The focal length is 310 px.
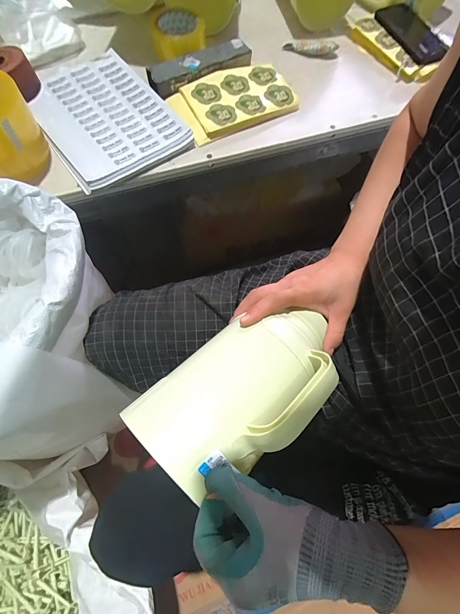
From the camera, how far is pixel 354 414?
14.22 inches

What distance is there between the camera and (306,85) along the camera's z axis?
2.140 feet

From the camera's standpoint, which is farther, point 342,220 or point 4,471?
point 342,220

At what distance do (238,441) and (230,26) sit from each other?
32.14 inches

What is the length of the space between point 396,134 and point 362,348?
27.7 centimetres

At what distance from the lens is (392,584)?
189 mm

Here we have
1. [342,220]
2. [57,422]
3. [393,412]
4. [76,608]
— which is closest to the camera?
[393,412]

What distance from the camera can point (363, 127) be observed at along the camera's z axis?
0.624m

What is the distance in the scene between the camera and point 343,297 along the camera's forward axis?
1.203 feet

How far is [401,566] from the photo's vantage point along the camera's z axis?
0.194 metres

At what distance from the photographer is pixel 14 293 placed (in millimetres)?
465

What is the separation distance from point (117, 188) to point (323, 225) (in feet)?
2.322

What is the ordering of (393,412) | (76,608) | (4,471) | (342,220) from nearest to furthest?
(393,412)
(4,471)
(76,608)
(342,220)

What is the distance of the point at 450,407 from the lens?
0.753 ft

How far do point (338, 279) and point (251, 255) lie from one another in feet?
2.198

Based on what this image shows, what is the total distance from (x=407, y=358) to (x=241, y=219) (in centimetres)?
71.1

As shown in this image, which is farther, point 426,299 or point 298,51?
point 298,51

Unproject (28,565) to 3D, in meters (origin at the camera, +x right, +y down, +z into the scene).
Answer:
(-0.426, 0.551, 0.596)

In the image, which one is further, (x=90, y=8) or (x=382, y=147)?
(x=90, y=8)

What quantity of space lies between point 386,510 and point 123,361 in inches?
15.58

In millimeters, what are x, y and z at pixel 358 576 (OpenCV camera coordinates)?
(88, 186, 192)

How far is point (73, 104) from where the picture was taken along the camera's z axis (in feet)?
1.957

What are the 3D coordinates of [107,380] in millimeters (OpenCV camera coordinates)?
(-195, 122, 483)
